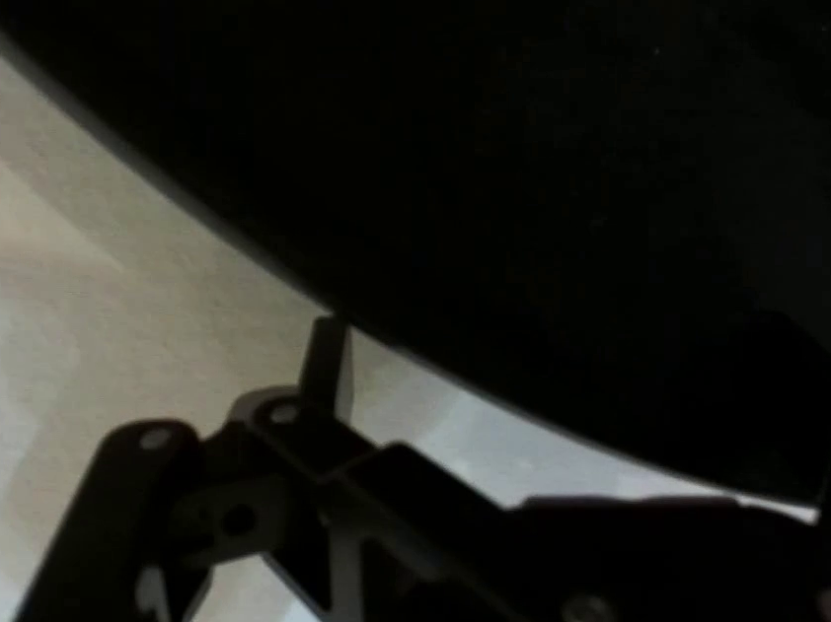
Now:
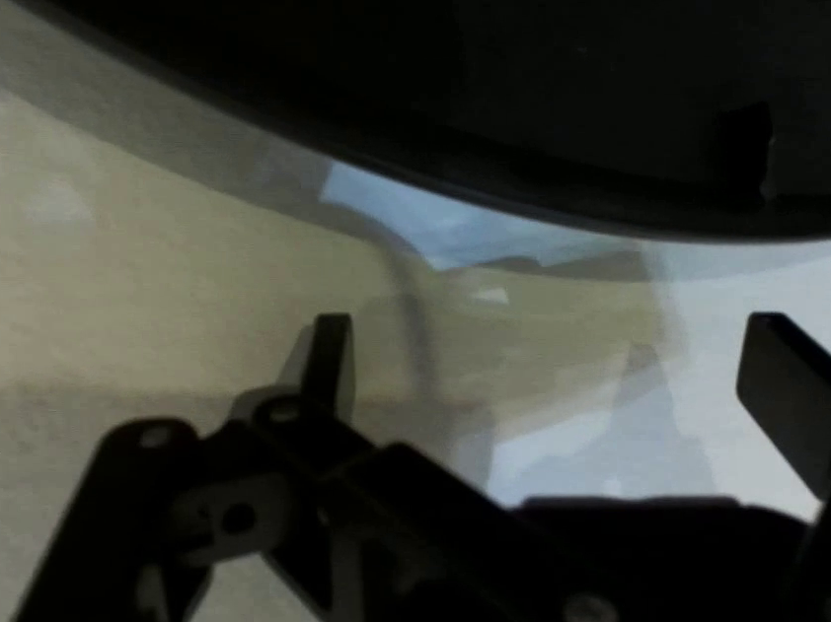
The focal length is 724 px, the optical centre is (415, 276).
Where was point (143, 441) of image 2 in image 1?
on the gripper
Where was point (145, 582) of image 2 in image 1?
on the gripper
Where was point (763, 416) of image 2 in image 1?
moved
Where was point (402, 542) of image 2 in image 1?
on the gripper
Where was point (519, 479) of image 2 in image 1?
hidden
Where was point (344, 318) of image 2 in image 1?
on the gripper
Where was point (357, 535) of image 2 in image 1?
on the gripper
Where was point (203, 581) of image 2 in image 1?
on the gripper
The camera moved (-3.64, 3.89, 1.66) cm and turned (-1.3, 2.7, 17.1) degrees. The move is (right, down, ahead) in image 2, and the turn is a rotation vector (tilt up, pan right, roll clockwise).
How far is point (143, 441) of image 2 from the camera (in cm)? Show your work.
Same point in image 1: it moves with the camera, so can't triangulate
Estimated depth ≈ 10.5 cm
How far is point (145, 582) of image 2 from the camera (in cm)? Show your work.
Same point in image 1: it moves with the camera, so can't triangulate
Estimated depth ≈ 8.2 cm
